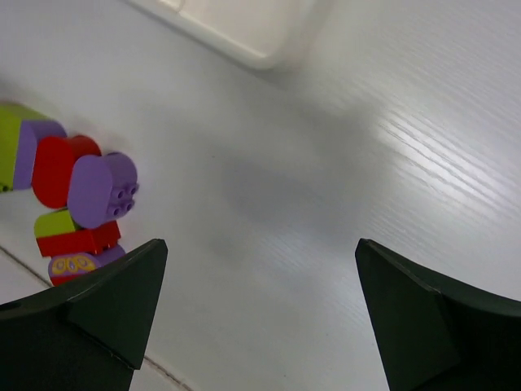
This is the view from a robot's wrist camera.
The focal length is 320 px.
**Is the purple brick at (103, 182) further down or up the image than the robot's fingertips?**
up

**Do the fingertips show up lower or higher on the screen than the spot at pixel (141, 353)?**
higher

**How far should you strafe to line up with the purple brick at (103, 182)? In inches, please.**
left: 4.9

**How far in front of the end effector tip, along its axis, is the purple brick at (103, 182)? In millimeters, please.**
95

